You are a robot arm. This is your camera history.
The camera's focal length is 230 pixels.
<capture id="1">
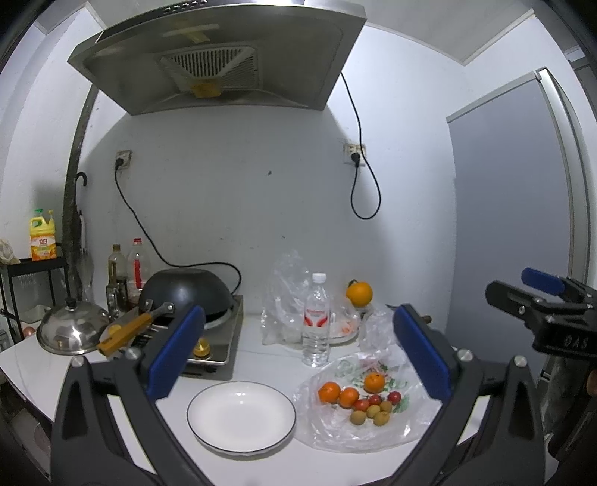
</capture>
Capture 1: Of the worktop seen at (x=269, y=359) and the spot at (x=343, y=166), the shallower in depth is the worktop seen at (x=269, y=359).
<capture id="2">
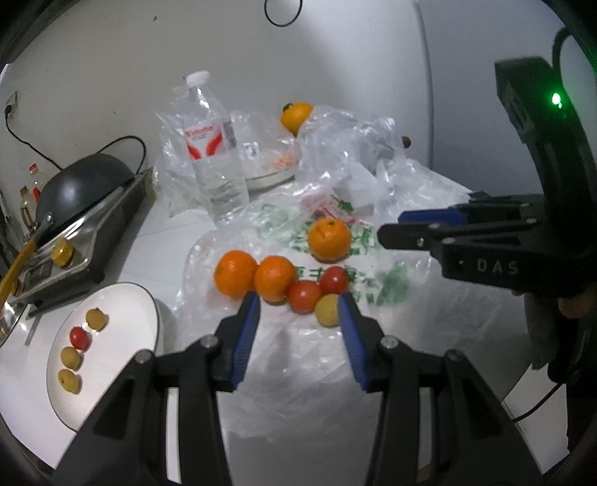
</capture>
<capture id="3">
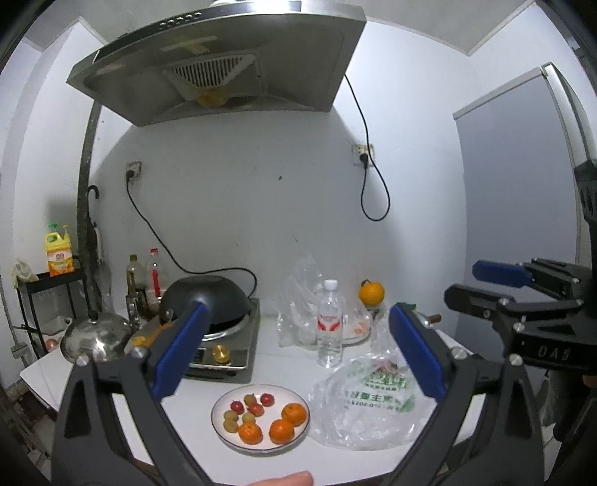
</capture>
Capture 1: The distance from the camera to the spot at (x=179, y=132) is 78.0 cm.
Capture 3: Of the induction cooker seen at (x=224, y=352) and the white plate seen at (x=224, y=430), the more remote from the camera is the induction cooker.
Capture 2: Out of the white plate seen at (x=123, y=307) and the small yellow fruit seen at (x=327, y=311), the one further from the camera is the white plate.
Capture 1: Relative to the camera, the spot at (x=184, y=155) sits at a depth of 78.8 cm.
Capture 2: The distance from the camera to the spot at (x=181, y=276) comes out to 25.1 cm.
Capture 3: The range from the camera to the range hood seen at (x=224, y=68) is 54.7 cm.
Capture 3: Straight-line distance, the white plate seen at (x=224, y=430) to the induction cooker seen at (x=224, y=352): 18.2 cm.
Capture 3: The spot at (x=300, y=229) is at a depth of 86.2 cm.
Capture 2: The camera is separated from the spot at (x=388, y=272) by 20.7 cm.
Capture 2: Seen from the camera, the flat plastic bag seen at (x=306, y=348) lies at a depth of 15.9 cm.
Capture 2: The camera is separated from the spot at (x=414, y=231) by 12.9 cm.
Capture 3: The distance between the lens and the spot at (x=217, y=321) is 57.4 cm.
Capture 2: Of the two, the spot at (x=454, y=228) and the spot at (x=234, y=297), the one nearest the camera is the spot at (x=454, y=228).
